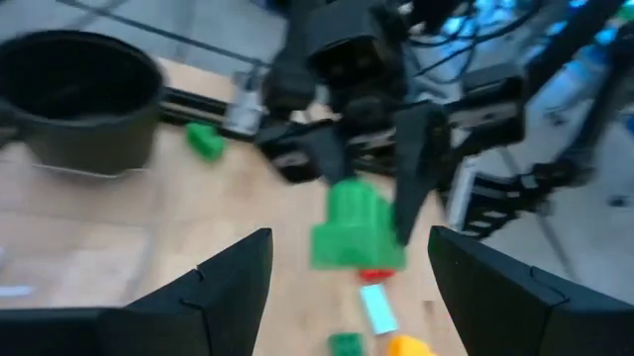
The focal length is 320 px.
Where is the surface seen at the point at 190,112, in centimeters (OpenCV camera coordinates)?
(-22.1, -11.9, 54.8)

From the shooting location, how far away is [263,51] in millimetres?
2351

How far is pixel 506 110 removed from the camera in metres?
0.195

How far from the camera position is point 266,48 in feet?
7.878

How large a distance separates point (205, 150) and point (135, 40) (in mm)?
1908

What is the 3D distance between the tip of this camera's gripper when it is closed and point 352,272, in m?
0.386

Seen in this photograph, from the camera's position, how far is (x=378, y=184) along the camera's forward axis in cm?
62.4

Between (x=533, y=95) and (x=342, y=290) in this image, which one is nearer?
(x=342, y=290)

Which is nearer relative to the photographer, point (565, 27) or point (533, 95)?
point (565, 27)

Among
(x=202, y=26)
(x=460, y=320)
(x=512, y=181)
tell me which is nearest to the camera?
(x=460, y=320)

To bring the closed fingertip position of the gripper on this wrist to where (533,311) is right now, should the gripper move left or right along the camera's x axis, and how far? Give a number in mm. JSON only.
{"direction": "right", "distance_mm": 30}

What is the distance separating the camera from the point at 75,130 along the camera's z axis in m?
0.321

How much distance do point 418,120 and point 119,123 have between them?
309 millimetres

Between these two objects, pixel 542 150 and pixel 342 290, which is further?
pixel 542 150

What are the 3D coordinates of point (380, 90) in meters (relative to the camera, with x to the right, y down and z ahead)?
(0.042, -0.062, 0.219)

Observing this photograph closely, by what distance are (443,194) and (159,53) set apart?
1.934m

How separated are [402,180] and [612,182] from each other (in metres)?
3.922

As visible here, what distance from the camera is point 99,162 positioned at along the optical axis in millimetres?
370

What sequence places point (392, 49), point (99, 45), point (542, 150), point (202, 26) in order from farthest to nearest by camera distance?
point (542, 150), point (202, 26), point (99, 45), point (392, 49)

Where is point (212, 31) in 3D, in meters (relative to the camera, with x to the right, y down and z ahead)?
(-0.772, -1.086, 2.301)

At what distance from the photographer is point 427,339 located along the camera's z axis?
0.448 metres

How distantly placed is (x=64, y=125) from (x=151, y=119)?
85 mm

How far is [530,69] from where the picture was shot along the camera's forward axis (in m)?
0.479

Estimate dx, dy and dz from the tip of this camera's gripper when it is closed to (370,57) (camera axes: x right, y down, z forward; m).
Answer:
(0.022, -0.096, 0.089)

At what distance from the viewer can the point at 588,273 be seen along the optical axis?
6.693 feet

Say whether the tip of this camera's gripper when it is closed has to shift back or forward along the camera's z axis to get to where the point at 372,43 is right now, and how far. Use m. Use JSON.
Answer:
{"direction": "forward", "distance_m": 0.079}

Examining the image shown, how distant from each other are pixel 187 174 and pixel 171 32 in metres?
2.062
